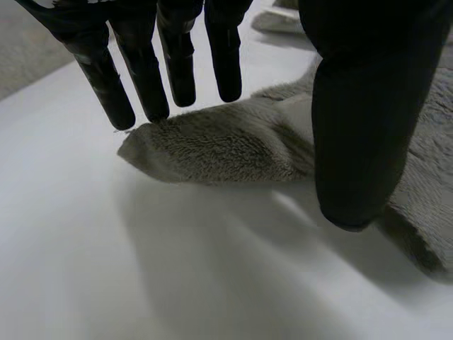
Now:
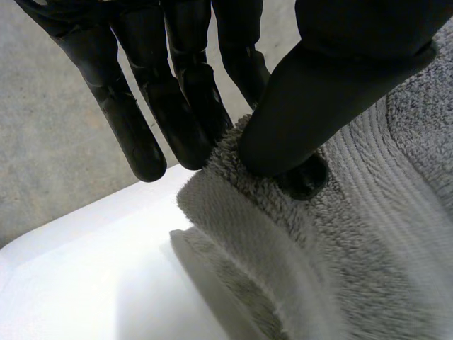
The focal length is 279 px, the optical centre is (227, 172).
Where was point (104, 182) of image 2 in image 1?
[13, 72]
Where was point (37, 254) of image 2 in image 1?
out of view
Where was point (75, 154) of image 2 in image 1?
out of view
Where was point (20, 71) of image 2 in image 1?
out of view
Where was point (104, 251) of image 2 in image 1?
[23, 146]
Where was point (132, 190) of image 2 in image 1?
[51, 80]
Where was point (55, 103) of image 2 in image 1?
out of view
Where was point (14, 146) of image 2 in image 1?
out of view
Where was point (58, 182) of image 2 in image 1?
out of view
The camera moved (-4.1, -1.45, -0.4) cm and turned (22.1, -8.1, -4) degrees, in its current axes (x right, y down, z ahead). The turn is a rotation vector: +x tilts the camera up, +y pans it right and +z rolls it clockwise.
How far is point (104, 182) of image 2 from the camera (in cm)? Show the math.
Same point in image 1: (13, 72)
Lens distortion: small
With the camera's turn undone = (13, 72) rotated by (-22.1, 8.1, 4) degrees = (83, 176)
Shift in x = 83 − 104 = -21 px
Pixels from centre = 83 − 227 = -144 px
Depth = (focal length × move right − pixels from centre × move ahead) / shift = (279 × (-4.1) − (-144) × (-0.4)) / (-21) = (-1143.9 − 57.6) / (-21) = -1201.5 / (-21) = 57.2 cm
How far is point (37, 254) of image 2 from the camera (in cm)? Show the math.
Same point in image 1: out of view, so can't triangulate
Depth by eye ≈ 42.1 cm
